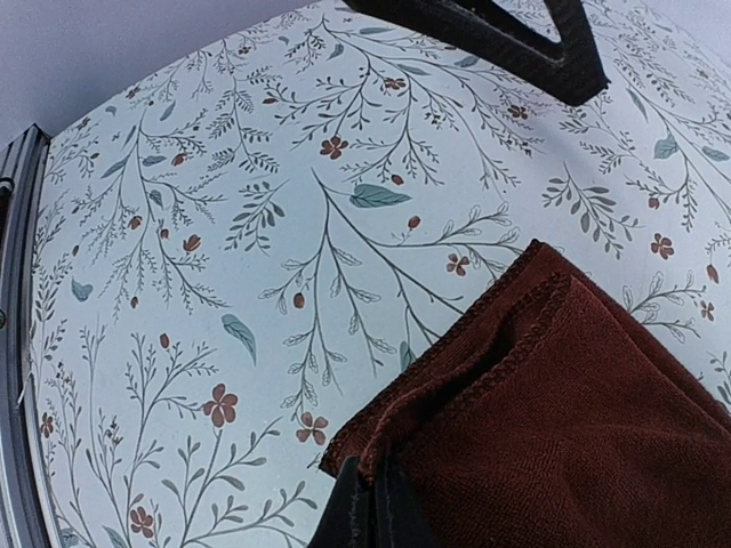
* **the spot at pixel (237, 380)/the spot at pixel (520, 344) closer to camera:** the spot at pixel (520, 344)
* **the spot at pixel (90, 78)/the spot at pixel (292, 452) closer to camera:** the spot at pixel (292, 452)
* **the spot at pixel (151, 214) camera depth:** 22.9 centimetres
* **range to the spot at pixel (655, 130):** 21.8 centimetres
